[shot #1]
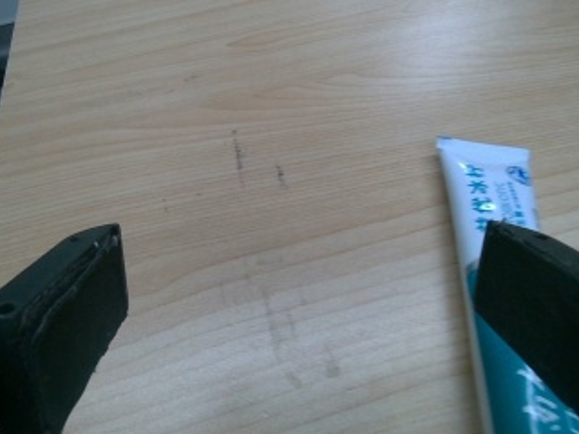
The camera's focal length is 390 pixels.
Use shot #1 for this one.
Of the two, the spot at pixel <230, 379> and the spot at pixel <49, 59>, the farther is the spot at pixel <49, 59>.
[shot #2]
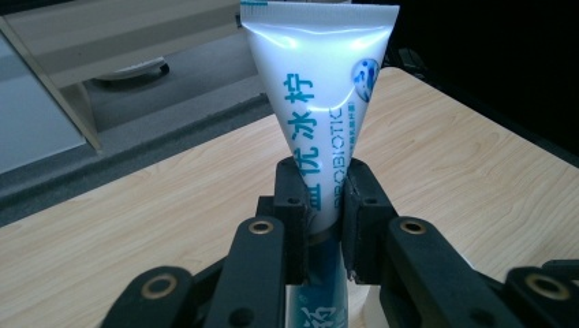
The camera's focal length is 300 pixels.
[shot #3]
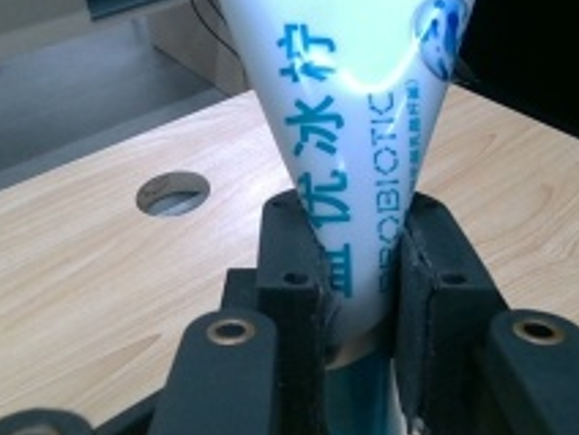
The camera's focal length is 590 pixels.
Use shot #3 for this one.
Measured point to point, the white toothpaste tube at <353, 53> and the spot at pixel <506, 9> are 1456 millimetres apart.
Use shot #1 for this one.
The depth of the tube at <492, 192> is 183 millimetres.
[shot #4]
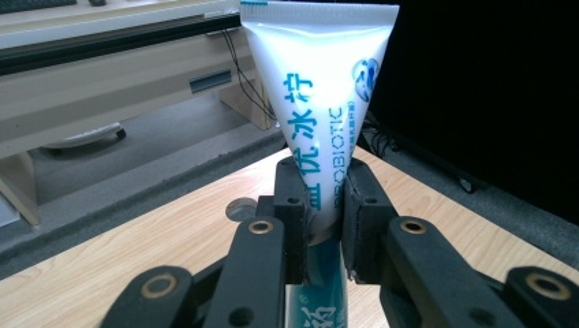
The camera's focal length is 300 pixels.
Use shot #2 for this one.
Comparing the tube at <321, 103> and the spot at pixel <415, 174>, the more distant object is the spot at pixel <415, 174>.
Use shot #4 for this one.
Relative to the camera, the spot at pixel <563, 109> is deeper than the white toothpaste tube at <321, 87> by 844 millimetres.
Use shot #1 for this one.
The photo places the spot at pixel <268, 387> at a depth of 158 millimetres.
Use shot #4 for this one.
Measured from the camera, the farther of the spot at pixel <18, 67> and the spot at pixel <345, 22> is the spot at pixel <18, 67>.
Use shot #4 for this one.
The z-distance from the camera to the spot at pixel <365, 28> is 83 millimetres.
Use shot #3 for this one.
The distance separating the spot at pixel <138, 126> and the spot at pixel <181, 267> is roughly 1351 millimetres.
